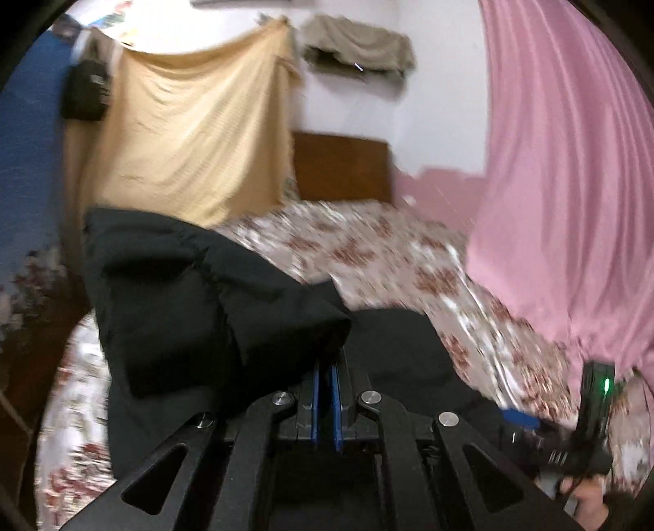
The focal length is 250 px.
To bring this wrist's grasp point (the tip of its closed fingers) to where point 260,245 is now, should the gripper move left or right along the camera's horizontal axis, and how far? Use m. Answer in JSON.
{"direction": "left", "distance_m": 0.223}

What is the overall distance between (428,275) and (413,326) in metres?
0.345

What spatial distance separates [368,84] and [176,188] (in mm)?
1474

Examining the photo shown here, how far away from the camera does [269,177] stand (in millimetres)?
1378

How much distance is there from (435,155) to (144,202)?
1.546m

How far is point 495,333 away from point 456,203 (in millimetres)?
941

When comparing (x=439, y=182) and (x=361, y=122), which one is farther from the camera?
(x=361, y=122)

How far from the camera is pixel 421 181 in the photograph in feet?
4.667

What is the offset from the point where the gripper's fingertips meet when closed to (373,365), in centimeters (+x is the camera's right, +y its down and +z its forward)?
(7.8, 9.2, 24.5)

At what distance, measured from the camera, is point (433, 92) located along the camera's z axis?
109.7cm

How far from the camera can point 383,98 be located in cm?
144.2

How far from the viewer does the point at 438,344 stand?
1.330 ft

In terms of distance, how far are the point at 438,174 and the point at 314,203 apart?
76.0cm

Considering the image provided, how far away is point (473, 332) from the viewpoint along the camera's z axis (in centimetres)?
48.6

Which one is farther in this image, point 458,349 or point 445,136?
point 445,136

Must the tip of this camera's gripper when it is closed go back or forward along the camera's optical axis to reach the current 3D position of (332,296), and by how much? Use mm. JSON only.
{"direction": "forward", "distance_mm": 346}

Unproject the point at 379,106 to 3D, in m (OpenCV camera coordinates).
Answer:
(0.403, -1.295, 1.466)

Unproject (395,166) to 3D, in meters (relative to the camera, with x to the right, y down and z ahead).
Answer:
(0.530, -0.866, 1.653)

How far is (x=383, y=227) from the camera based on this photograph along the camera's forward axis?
109.7 cm

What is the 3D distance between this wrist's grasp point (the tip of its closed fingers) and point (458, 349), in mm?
435

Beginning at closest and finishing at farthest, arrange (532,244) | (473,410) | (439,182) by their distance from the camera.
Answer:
(473,410) < (532,244) < (439,182)

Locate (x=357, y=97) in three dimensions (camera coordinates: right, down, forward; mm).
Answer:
(241, -1325, 1405)

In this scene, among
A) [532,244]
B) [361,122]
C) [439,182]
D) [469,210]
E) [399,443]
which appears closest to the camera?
[399,443]

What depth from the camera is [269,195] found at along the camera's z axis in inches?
55.23

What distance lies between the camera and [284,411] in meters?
0.067

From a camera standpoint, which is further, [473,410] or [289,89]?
[289,89]

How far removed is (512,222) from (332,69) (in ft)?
4.902
